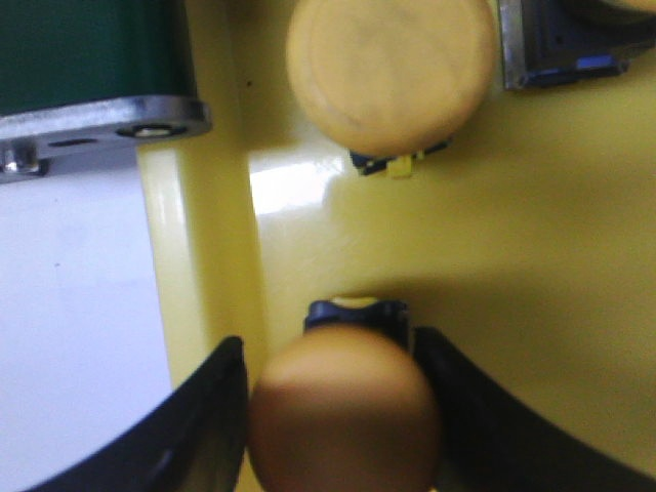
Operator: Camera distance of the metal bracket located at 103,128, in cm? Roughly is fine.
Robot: roughly 11cm
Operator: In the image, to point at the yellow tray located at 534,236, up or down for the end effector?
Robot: up
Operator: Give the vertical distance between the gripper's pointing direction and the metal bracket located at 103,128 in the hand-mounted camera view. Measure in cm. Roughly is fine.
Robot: up: 5cm
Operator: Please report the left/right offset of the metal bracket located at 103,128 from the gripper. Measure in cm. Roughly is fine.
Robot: left: 5cm
